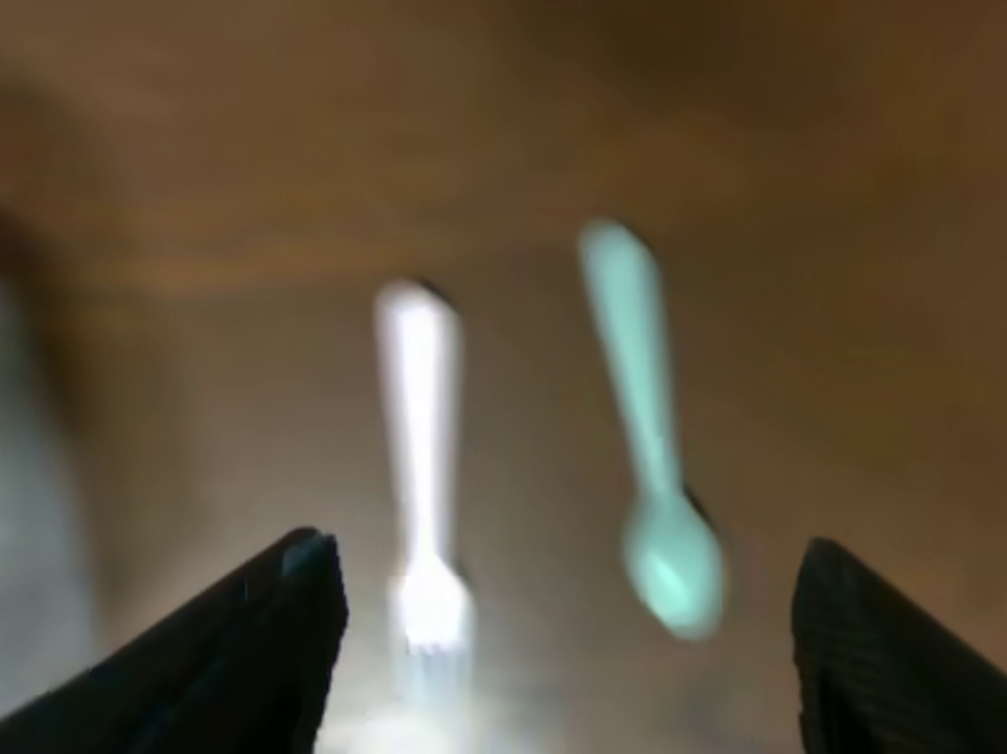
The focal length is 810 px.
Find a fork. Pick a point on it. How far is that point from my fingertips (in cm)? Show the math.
Where the fingertips would meet: pixel (555, 600), depth ≈ 9.5 cm
Fork: pixel (421, 458), depth ≈ 31.5 cm
Forward = object depth - fingertip depth = 31.5 - 9.5 = 22.0 cm
Right of the fingertips ≈ -5.3 cm
Down from the fingertips ≈ 2.5 cm
Straight-line distance = sqrt(forward^2 + right^2 + down^2) = sqrt(22.0^2 + (-5.3)^2 + 2.5^2) = 22.8 cm
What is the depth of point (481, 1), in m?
0.321
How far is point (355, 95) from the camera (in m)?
0.317
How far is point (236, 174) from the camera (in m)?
0.314
